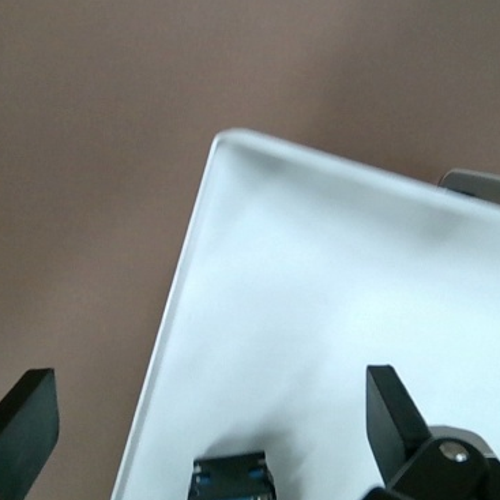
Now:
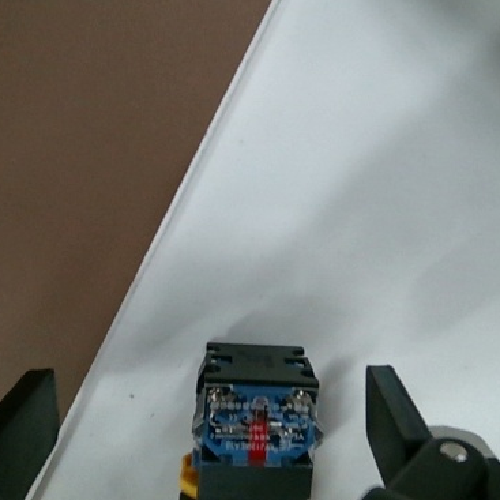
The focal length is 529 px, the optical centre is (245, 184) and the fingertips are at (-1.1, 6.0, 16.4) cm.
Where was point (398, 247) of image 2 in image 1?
[324, 367]
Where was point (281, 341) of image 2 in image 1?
[247, 450]
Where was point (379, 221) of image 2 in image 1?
[306, 352]
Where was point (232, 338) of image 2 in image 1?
[211, 454]
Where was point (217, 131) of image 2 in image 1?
[174, 301]
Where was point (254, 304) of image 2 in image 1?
[224, 429]
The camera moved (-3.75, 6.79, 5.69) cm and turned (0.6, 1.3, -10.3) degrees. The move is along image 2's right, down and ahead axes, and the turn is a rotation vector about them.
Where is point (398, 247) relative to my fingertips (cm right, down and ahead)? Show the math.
Same point in image 1: (324, 367)
Lens distortion: small
Without the rotation = (324, 367) rotated by (-0.6, -1.3, 10.3) degrees = (278, 383)
Shift in y = 383 - 247 = 136 px
Pixels from centre = 383 - 184 = 199 px
Depth = (focal length * move down - pixels from centre * move ahead) / shift = (529 * 6.79 - 199 * 5.69) / 136 = (3591.91 - 1132.31) / 136 = 2459.6 / 136 = 18.1 cm
Right of the camera = (x - centre x) * depth / focal length = (398 - 245) * 18.1 / 529 = 5.2 cm
Down from the camera = (y - centre y) * depth / focal length = (247 - 184) * 18.1 / 529 = 2.2 cm
From the fingertips = (right, down, depth) - fingertips = (5.2, 2.2, 18.1) - (-1.1, 6.0, 16.4) = (6.3, -3.8, 1.7) cm
Between the fingers? no
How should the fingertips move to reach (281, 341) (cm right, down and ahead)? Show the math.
Same point in image 1: (247, 450)
Lens distortion: small
Without the rotation = (247, 450) rotated by (-0.6, -1.3, 10.3) degrees = (187, 452)
Shift in y = 452 - 341 = 111 px
Pixels from centre = 452 - 184 = 268 px
Depth = (focal length * move down - pixels from centre * move ahead) / shift = (529 * 6.79 - 268 * 5.69) / 111 = (3591.91 - 1524.92) / 111 = 2066.99 / 111 = 18.6 cm
Right of the camera = (x - centre x) * depth / focal length = (281 - 245) * 18.6 / 529 = 1.3 cm
Down from the camera = (y - centre y) * depth / focal length = (341 - 184) * 18.6 / 529 = 5.5 cm
From the fingertips = (right, down, depth) - fingertips = (1.3, 5.5, 18.6) - (-1.1, 6.0, 16.4) = (2.4, -0.5, 2.2) cm
Between the fingers? no
